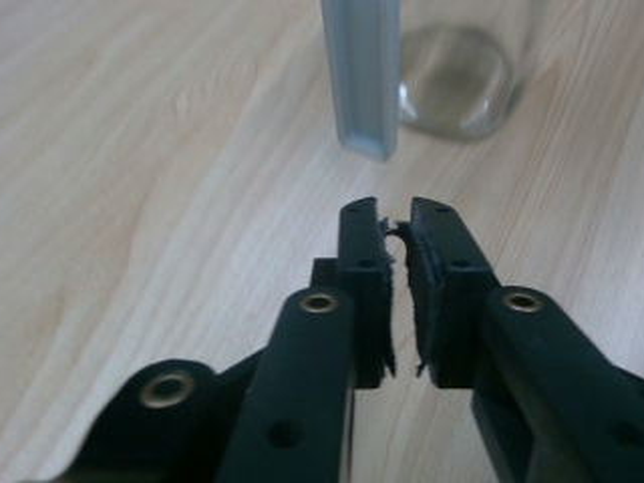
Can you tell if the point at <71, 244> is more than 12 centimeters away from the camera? yes
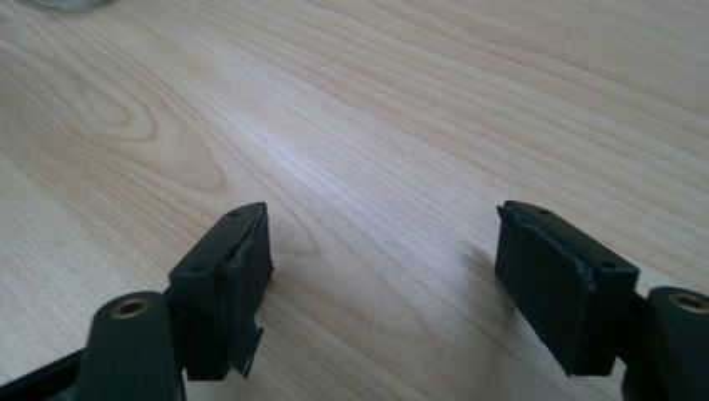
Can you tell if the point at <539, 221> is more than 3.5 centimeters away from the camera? yes
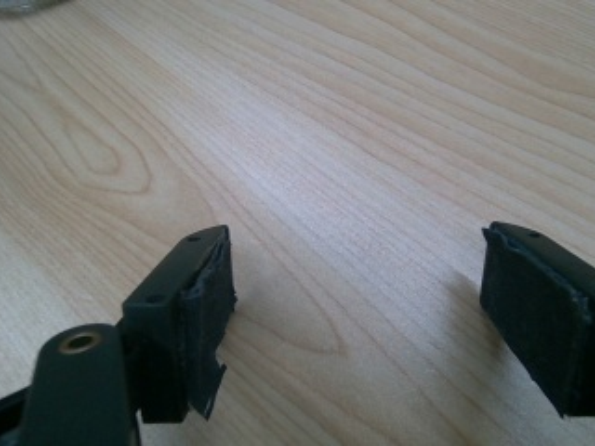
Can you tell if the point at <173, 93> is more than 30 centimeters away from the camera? no
